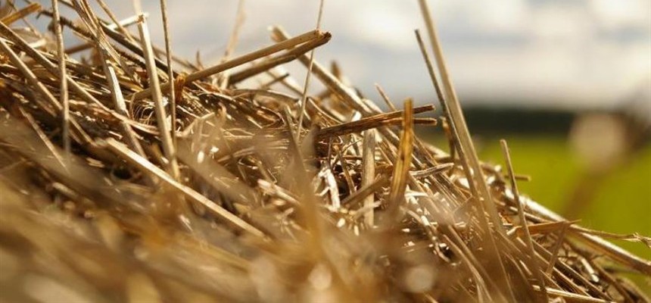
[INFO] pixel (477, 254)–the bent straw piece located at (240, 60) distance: 11.9 cm
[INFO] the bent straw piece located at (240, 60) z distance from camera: 39.4 cm
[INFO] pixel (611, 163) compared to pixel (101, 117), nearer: Pixel (611, 163)
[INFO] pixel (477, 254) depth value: 35.2 cm
